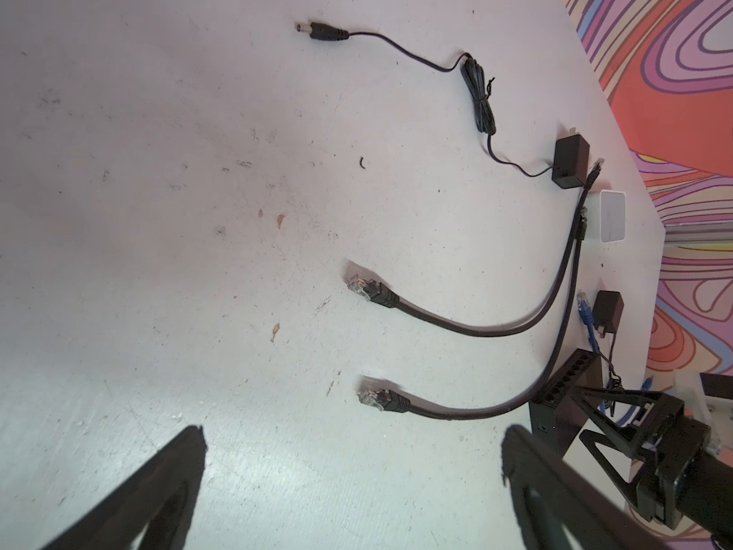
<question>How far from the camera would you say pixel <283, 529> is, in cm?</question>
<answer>19.7</answer>
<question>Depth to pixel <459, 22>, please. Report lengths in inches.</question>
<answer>10.8</answer>
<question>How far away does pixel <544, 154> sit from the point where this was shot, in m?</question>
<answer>0.377</answer>
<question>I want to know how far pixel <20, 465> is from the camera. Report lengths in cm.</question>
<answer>12.4</answer>
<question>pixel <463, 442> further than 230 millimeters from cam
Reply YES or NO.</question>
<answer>YES.</answer>
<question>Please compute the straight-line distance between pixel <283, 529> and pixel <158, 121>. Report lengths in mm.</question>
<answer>234</answer>
